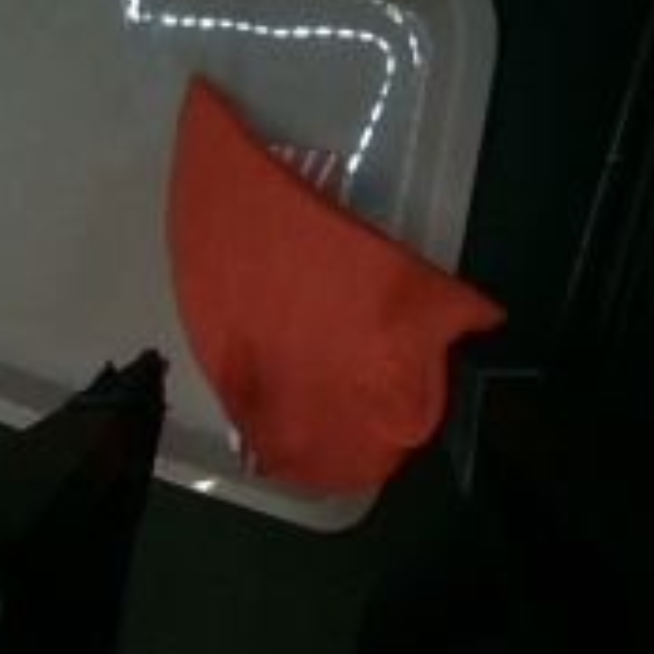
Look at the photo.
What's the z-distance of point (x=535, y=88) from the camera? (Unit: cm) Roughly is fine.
Approx. 19cm.
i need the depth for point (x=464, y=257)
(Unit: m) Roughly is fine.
Approx. 0.20m.
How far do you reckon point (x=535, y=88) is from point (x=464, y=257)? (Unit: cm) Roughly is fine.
Approx. 5cm.
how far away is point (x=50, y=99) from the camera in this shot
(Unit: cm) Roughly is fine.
Approx. 18cm.
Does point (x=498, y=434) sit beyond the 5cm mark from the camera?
Yes.
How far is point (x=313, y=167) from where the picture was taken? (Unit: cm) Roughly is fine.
Approx. 19cm.
